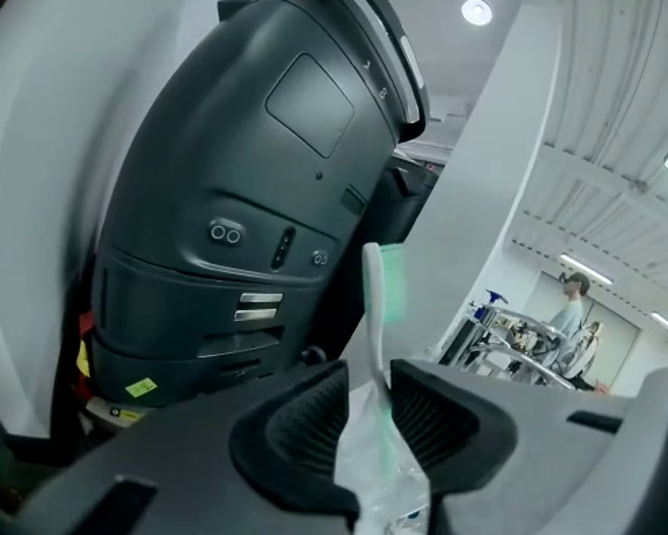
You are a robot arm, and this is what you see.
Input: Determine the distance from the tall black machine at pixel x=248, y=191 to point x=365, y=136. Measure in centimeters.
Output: 29 cm.
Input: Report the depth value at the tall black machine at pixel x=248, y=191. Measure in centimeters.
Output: 31 cm.
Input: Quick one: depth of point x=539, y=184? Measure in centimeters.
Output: 198 cm.
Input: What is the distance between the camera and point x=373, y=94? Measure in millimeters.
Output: 358 mm.
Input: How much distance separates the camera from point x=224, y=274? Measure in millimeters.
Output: 353 mm.
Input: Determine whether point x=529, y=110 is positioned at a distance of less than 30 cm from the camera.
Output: No.
